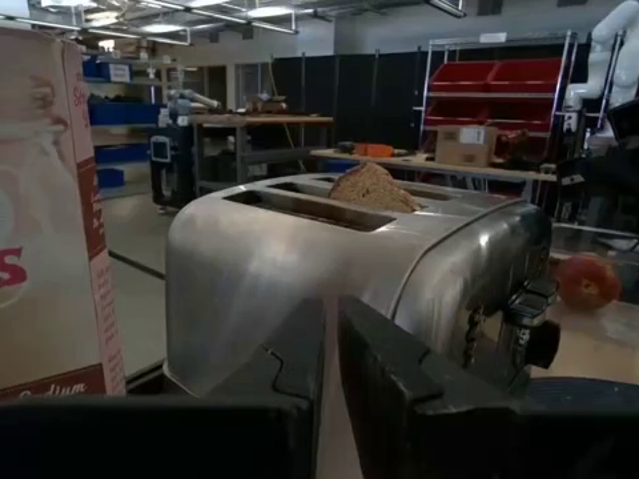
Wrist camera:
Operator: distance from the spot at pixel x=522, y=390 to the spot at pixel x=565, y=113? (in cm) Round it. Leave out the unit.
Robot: 246
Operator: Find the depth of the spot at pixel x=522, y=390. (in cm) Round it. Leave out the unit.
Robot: 38
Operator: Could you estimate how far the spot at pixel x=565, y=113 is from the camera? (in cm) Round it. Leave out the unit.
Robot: 240
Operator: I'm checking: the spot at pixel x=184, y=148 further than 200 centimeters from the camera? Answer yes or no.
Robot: yes
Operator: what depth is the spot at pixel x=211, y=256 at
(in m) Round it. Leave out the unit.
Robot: 0.30
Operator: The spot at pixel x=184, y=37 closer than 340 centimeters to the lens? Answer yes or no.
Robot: no
